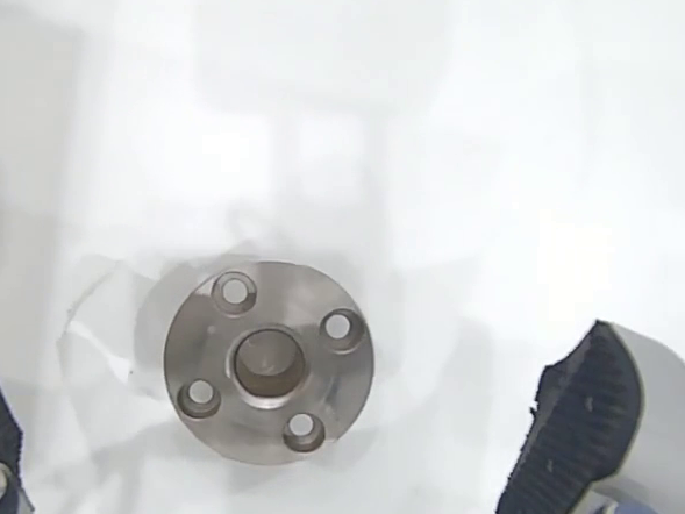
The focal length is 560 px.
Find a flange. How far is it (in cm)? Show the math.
Pixel: (271, 359)
Endpoints: (164, 363), (372, 363)
Span in pixels = 372 - 164 = 208 px
Real span ≈ 5.5 cm
Distance = focal length × real span / span in pixels = 560 × 5.5 / 208 = 14.8 cm
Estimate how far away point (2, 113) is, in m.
0.161
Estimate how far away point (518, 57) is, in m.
0.158
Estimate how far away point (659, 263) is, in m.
0.167
